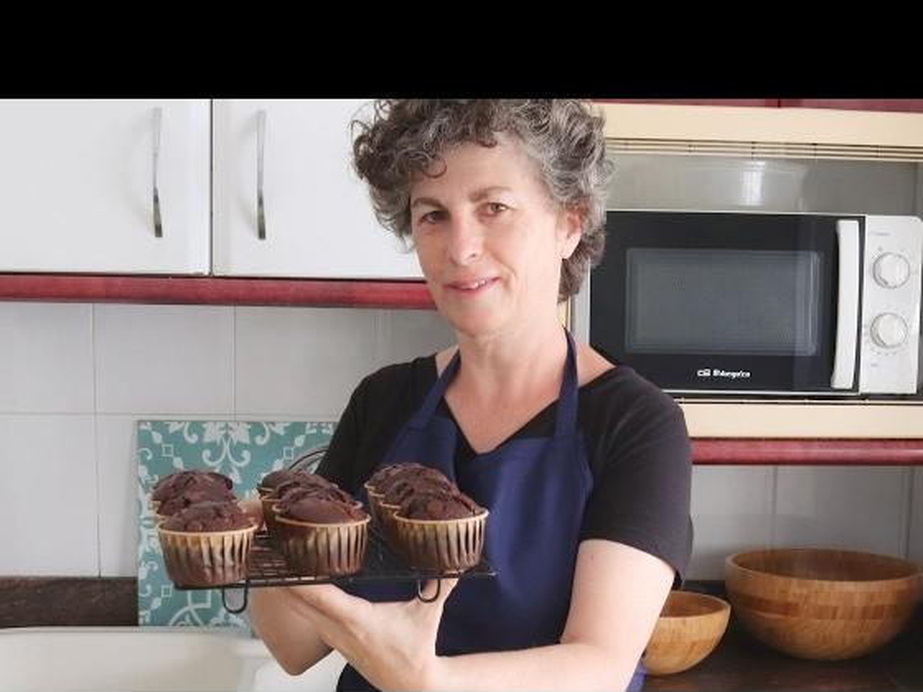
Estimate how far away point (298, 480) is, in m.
0.889
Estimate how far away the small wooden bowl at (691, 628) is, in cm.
135.4
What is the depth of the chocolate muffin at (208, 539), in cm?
79.1
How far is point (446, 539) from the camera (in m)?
0.829
